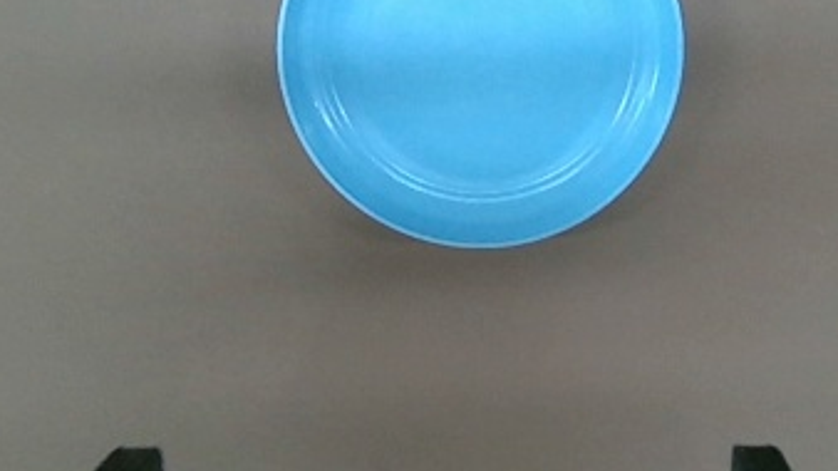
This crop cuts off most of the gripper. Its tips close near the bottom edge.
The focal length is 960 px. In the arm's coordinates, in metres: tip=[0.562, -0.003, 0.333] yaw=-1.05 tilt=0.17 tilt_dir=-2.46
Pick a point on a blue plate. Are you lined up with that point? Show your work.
Blue plate: at (484, 38)
Spot straight below the gripper: (470, 61)
Gap right in the image ≈ 0.007 m
Gap up in the image ≈ 0.011 m
Image right, in the arm's axes = (cos(yaw), sin(yaw)) = (cos(-1.05), sin(-1.05)) = (0.498, -0.867)
Image up, in the arm's axes = (-sin(yaw), cos(yaw)) = (0.867, 0.498)
Move = gap right * image right + gap up * image up = 0.007 * (0.498, -0.867) + 0.011 * (0.867, 0.498) = (0.013, -0.001) m
Goal = tip + move = (0.562, -0.003) + (0.013, -0.001) = (0.575, -0.004) m
Length of the move = sqrt(0.013^2 + (-0.001)^2) = 0.013 m
Lined up (within 0.02 m)? 0.013 < 0.02, so yes
